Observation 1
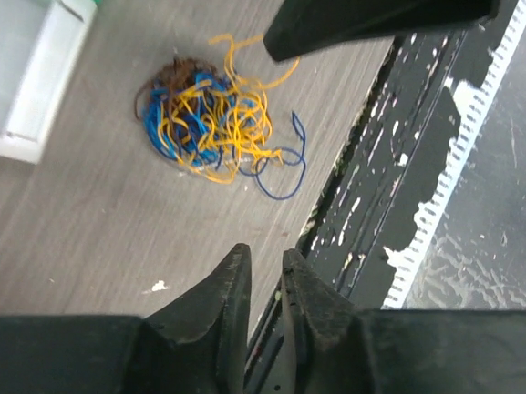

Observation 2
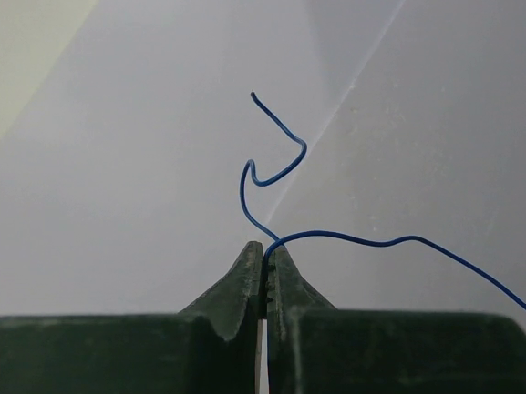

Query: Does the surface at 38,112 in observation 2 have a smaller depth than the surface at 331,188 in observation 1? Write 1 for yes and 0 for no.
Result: 0
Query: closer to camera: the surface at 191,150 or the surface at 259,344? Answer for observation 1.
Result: the surface at 191,150
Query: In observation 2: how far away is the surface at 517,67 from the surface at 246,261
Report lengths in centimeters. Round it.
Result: 58 cm
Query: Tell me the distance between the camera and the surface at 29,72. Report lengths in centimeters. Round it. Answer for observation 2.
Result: 54 cm
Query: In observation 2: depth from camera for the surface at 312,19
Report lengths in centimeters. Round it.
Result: 55 cm
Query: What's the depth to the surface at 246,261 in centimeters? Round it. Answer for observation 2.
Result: 12 cm
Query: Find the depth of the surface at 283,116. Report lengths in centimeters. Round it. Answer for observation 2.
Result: 53 cm
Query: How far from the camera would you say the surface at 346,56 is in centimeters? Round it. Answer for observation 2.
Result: 54 cm
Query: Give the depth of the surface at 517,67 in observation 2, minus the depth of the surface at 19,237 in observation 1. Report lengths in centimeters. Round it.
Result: 24 cm
